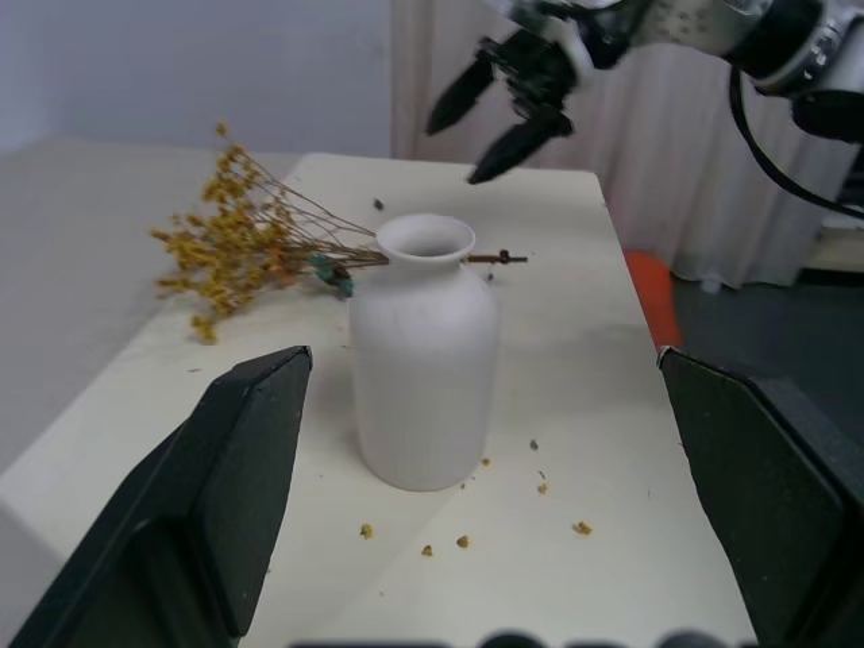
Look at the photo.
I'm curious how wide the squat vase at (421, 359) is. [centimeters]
Roughly 7.1cm.

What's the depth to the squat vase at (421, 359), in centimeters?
23.9cm from the camera.

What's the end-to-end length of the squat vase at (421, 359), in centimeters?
14.4cm, roughly.

